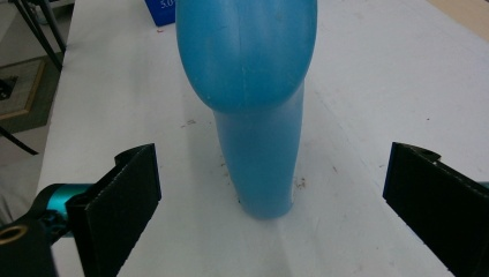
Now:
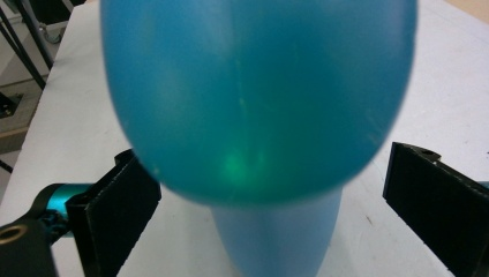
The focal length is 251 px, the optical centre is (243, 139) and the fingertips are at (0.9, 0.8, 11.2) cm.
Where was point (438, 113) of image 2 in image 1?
[395, 89]
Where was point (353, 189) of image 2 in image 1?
[323, 147]
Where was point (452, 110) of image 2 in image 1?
[406, 86]
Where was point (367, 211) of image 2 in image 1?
[333, 163]
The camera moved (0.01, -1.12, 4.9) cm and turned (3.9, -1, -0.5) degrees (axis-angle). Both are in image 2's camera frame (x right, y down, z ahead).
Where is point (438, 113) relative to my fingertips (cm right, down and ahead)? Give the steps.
Match in image 1: (395, 89)
Lens distortion: small
Without the rotation = (395, 89) rotated by (-3.9, 1, 0.5) degrees = (400, 107)
Shift in x = 400 - 438 = -38 px
Pixels from centre = 400 - 243 = 157 px
Depth = (focal length * move right - pixels from centre * move ahead) / shift = (251 * 0.01 - 157 * 4.9) / (-38) = (2.51 - 769.3) / (-38) = -766.79 / (-38) = 20.2 cm
Right of the camera ≈ 15.9 cm
Down from the camera ≈ -2.1 cm
From the fingertips = (right, down, depth) - fingertips = (15.9, -2.1, 20.2) - (0.9, 0.8, 11.2) = (15.0, -2.9, 9.0) cm
If I closed now, would that point be between the fingertips? no
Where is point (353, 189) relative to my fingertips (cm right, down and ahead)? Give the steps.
Match in image 1: (323, 147)
Lens distortion: small
Without the rotation = (323, 147) rotated by (-3.9, 1, 0.5) degrees = (328, 165)
Shift in x = 328 - 353 = -25 px
Pixels from centre = 328 - 243 = 85 px
Depth = (focal length * move right - pixels from centre * move ahead) / shift = (251 * 0.01 - 85 * 4.9) / (-25) = (2.51 - 416.5) / (-25) = -413.99 / (-25) = 16.6 cm
Right of the camera = (x - centre x) * depth / focal length = (353 - 243) * 16.6 / 251 = 7.3 cm
Down from the camera = (y - centre y) * depth / focal length = (189 - 139) * 16.6 / 251 = 3.3 cm
From the fingertips = (right, down, depth) - fingertips = (7.3, 3.3, 16.6) - (0.9, 0.8, 11.2) = (6.4, 2.5, 5.4) cm
If I closed now, would that point be between the fingertips? no
